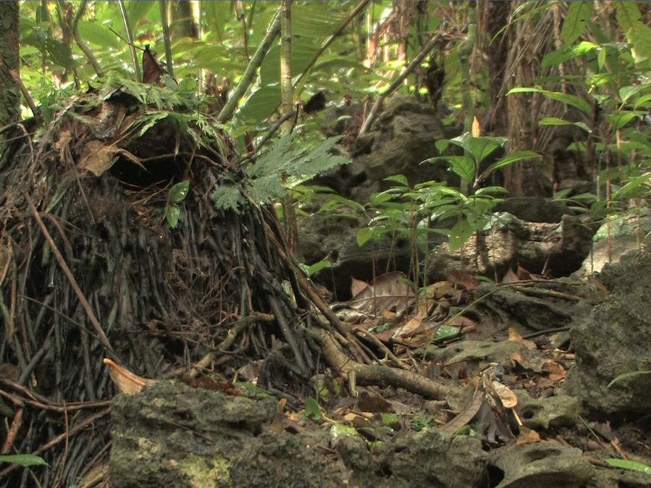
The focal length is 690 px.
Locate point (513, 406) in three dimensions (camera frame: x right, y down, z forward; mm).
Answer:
(562, 489, 2104)

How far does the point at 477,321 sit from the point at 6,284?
7.27ft

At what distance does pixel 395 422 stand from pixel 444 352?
0.91 m

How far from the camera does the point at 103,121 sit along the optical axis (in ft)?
7.53

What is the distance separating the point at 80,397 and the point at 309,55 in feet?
11.7

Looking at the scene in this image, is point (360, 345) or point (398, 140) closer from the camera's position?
point (360, 345)

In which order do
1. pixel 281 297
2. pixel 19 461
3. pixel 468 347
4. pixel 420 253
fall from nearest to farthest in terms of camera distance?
pixel 19 461
pixel 281 297
pixel 468 347
pixel 420 253

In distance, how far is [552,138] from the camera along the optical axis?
5.46 m

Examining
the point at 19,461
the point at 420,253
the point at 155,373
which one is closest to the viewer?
the point at 19,461

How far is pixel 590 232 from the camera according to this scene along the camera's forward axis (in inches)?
161

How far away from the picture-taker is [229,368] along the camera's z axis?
6.91 feet

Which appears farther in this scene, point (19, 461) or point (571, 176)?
point (571, 176)

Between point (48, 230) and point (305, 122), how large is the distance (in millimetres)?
3504

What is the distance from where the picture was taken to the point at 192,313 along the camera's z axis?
2.20 m

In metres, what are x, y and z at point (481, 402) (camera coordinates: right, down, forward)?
(0.46, 0.47, 2.08)

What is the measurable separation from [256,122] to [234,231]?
7.99 feet

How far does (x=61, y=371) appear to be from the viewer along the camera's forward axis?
192cm

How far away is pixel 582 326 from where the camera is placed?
2301 mm

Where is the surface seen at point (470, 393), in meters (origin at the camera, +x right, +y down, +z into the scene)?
(0.45, 0.47, 2.17)

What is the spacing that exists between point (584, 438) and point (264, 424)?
99 cm

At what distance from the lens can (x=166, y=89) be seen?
250 centimetres

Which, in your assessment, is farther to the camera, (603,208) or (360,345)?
(603,208)

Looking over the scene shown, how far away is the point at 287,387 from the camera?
218 centimetres
